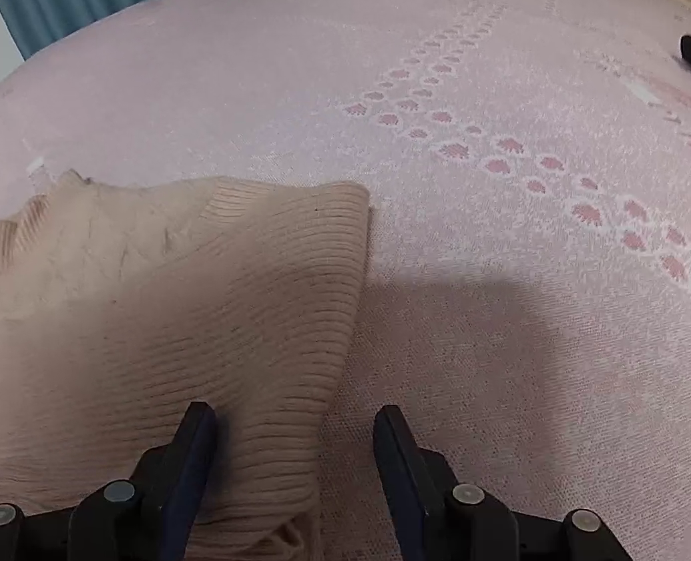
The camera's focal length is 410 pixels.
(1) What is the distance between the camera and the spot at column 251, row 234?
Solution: 16.9 cm
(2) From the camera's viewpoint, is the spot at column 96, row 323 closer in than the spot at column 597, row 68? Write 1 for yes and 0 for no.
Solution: 1
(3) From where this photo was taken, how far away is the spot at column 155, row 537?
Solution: 6.0 cm
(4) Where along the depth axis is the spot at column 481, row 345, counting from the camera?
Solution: 13.7 cm
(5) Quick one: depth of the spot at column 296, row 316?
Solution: 13.9 cm
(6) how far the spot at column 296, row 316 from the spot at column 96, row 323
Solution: 8.7 cm
